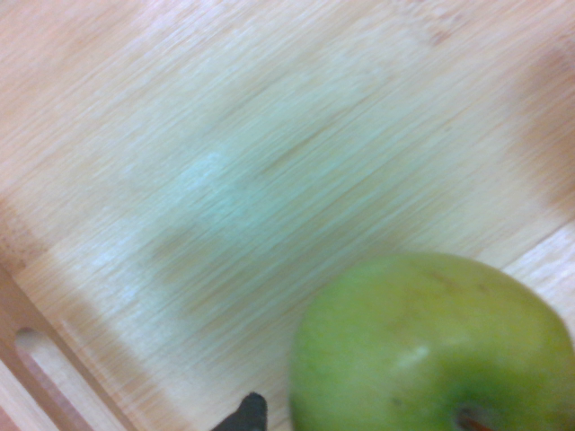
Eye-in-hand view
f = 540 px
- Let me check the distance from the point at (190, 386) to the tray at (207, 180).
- 6.5 cm
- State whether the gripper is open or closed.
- Can't tell from this view
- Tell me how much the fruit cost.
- I can't tell what the apple cost from a photo.
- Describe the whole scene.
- A green apple sits at the lower right on a pale wooden surface that looks like a board or tray, with a slot near its edge at the lower left. A small dark shape, possibly part of the gripper, pokes in at the bottom edge. The image is slightly blurry, with a greenish tint across the middle of the wood.
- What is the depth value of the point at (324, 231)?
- 16.8 cm
